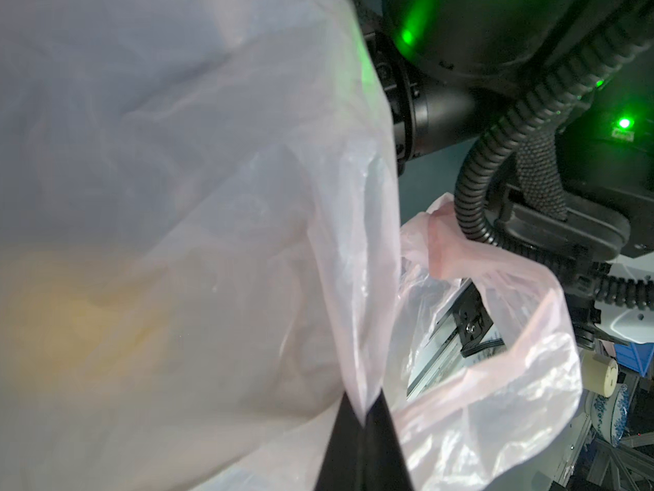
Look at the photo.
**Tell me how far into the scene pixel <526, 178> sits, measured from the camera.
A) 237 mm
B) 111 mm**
B)

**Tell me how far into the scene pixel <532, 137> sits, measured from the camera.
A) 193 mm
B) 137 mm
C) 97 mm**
C)

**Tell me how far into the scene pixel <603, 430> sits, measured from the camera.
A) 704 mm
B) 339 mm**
A)

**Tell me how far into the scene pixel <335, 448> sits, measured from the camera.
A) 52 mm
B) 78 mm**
B)

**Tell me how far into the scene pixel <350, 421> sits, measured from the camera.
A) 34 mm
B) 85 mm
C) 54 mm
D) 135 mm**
B)

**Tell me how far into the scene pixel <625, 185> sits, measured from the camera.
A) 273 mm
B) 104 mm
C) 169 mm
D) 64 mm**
B)

